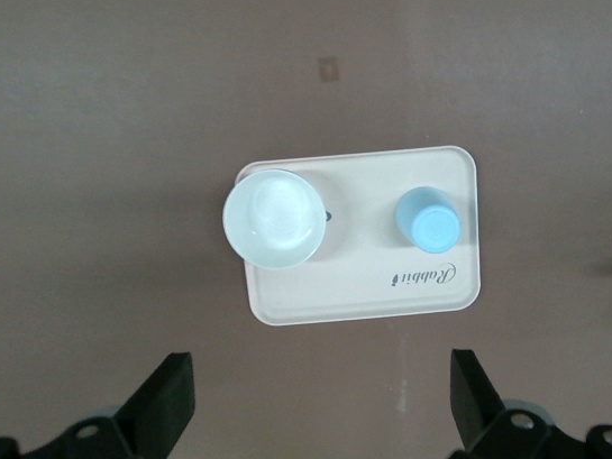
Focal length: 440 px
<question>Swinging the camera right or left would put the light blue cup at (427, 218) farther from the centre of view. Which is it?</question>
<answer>left</answer>
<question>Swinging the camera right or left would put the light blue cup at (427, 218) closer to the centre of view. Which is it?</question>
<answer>right</answer>
